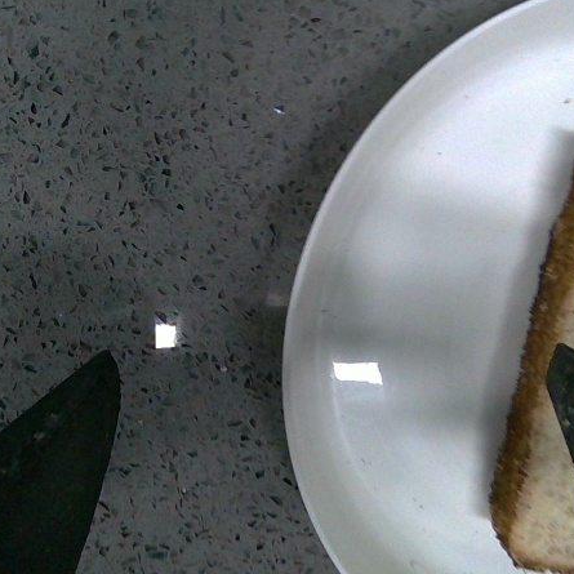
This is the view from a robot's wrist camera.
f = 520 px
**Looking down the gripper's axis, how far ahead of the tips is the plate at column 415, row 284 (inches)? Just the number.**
1.3

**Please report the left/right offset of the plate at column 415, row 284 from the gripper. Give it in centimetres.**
2.5 right

